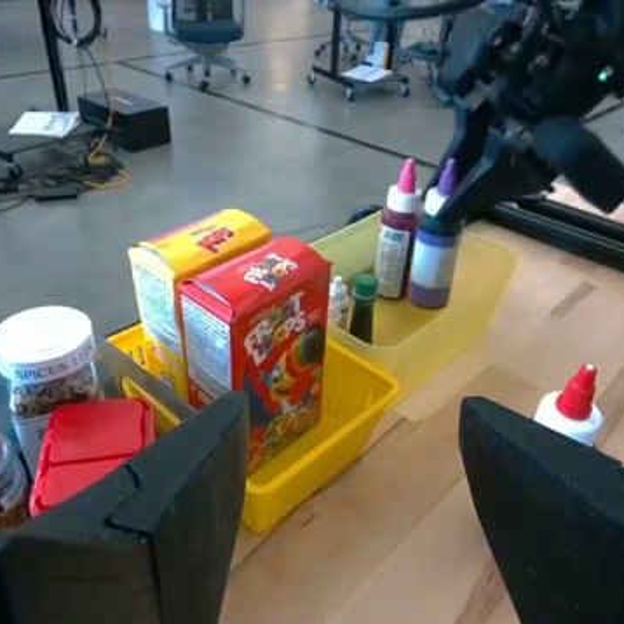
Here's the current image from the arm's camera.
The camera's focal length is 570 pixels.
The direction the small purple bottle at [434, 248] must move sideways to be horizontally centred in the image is left.
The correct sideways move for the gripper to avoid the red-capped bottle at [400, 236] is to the left.
